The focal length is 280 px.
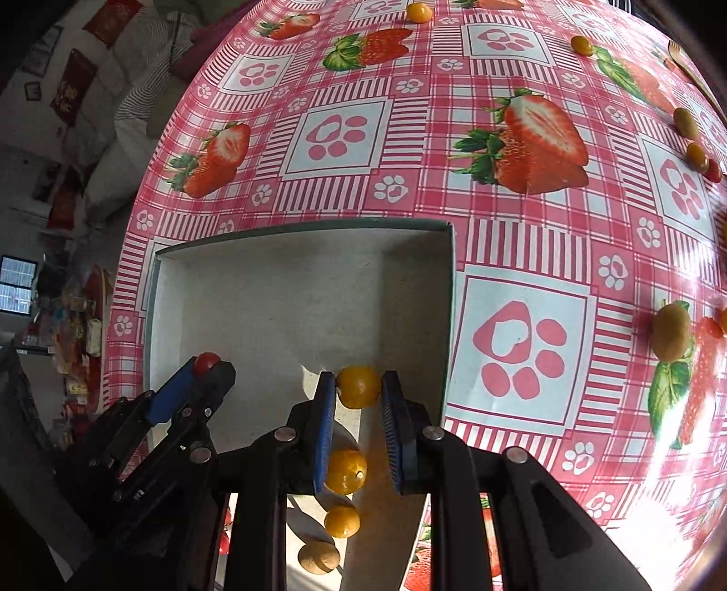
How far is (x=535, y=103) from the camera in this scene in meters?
0.113

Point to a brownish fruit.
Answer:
[319,557]

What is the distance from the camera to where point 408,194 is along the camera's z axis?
14.1 cm

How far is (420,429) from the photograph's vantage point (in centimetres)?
7.9

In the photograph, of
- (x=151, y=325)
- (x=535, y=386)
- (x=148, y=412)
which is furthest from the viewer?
(x=151, y=325)

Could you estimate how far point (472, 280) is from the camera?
12.4 cm

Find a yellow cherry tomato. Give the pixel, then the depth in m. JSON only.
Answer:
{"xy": [358, 388], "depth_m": 0.114}

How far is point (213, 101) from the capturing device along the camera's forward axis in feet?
0.659

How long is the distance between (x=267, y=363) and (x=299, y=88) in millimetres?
235

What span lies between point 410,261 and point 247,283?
0.342 feet

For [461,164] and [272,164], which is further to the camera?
[272,164]

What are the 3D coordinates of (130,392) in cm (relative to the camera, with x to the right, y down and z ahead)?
(-21.1, 7.6, 19.0)

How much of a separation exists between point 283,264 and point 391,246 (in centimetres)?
6.9

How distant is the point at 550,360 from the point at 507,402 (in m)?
0.028

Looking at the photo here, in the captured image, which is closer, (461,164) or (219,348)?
(461,164)

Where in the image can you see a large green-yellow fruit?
(671, 332)

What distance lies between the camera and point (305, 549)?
4.68 inches

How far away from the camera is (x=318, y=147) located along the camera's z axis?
171mm

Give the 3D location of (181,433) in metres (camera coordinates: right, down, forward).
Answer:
(-0.085, 0.060, 0.107)

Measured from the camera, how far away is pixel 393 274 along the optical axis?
135 millimetres

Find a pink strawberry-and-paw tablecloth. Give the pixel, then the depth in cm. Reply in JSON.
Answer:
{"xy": [523, 291], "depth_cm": 11.3}
